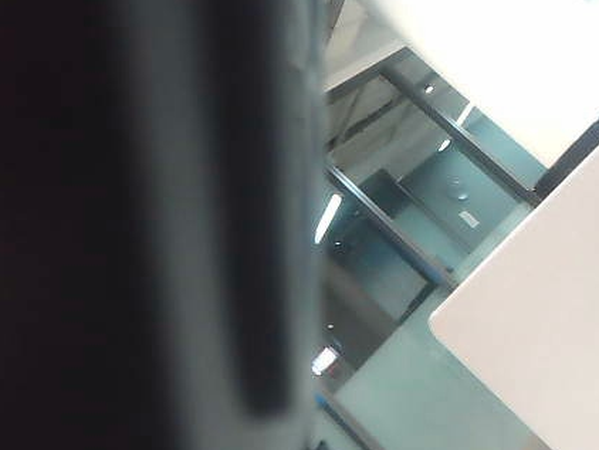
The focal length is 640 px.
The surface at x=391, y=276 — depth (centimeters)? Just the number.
403.0
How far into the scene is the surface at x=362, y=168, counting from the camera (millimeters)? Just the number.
4603
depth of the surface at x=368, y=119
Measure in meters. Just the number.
4.839
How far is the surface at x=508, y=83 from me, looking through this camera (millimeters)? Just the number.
3260
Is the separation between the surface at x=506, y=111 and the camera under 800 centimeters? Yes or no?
yes
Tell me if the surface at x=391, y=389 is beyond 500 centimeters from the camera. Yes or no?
no
